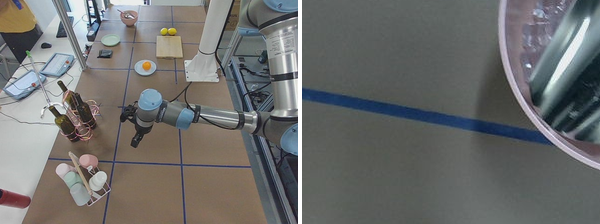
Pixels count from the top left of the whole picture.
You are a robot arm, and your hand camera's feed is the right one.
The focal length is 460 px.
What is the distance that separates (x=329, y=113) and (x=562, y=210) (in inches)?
8.44

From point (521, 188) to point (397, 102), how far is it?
127 millimetres

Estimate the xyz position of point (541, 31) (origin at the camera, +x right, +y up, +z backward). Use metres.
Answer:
(0.070, 0.062, -0.364)

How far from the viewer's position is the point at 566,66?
32.0 cm

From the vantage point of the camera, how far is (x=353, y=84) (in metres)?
0.402

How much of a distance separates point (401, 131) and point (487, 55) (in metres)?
0.097

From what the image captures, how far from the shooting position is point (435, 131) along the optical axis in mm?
395

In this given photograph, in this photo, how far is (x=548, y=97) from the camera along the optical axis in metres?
0.324

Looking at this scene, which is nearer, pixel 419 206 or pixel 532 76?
pixel 532 76

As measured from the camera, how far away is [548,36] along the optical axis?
36.3cm

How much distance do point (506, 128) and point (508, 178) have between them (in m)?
0.042

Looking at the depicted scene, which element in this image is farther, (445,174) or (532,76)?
(445,174)

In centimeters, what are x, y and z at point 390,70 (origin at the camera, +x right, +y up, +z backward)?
(-5.1, 3.5, -40.1)

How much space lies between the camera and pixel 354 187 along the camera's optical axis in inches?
15.55

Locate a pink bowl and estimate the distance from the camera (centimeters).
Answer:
(527, 103), 30.7 centimeters

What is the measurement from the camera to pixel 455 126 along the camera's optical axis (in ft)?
1.294

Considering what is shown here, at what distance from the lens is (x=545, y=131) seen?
299mm
